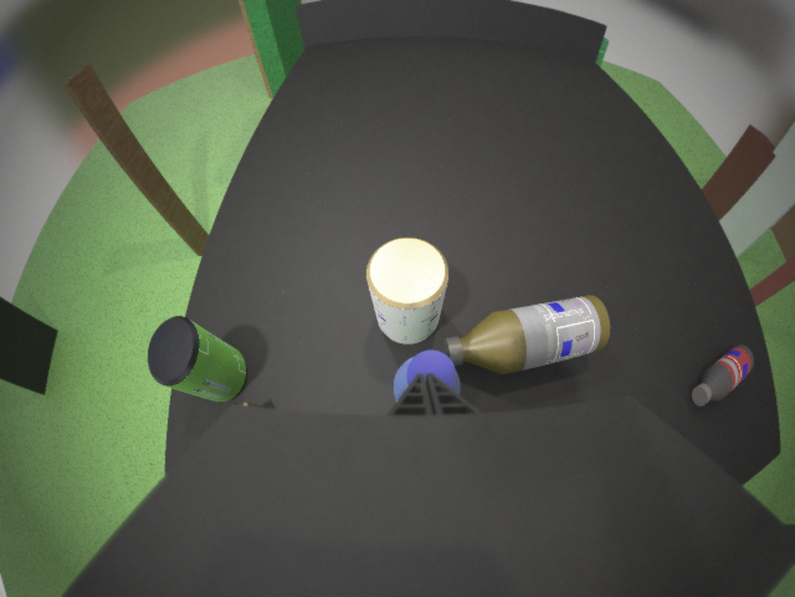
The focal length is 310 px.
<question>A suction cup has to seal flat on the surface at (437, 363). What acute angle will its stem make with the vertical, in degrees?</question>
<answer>approx. 0°</answer>
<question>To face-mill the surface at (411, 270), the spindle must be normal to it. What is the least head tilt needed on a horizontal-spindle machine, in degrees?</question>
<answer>approx. 90°</answer>
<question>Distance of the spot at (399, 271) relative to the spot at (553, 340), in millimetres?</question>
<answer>approx. 170 mm</answer>
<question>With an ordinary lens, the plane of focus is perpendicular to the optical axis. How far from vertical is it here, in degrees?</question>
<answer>approx. 65°</answer>
